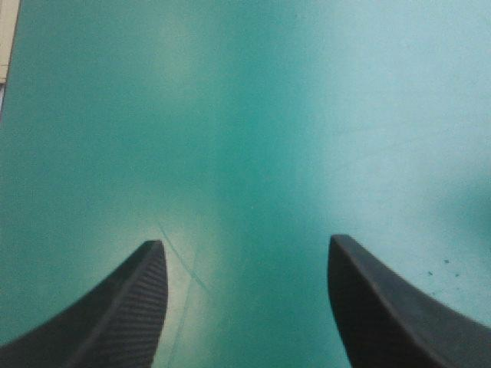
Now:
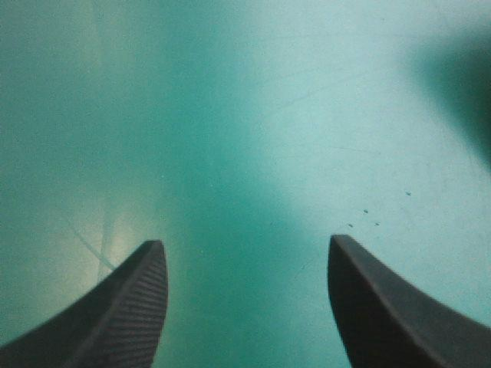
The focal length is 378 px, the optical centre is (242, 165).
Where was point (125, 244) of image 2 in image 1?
[214, 264]
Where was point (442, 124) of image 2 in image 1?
out of view
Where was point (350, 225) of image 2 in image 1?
[430, 274]
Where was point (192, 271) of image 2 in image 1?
[271, 297]
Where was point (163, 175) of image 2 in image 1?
[252, 206]
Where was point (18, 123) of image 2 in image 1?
[134, 148]
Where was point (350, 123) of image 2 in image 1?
[435, 174]
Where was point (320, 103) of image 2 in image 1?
[406, 153]
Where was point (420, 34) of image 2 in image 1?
out of view
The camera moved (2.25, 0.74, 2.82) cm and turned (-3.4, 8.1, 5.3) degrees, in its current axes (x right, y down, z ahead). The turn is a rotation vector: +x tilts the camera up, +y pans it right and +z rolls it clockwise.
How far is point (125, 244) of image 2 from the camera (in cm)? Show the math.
Same point in image 1: (214, 264)
Lens distortion: small
Corrected for the turn = (214, 264) rotated by (3.4, -8.1, -5.3) degrees = (169, 247)
Parallax in x = 169 - 125 = 44 px
Pixels from centre = 169 - 242 = -73 px
Depth = (focal length · move right - pixels from centre · move ahead) / parallax = (378 · 2.25 - (-73) · 2.82) / 44 = (850.5 - (-205.86)) / 44 = 1056.36 / 44 = 24.0 cm
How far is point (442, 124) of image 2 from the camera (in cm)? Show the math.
Same point in image 1: out of view, so can't triangulate
Depth ≈ 24.1 cm
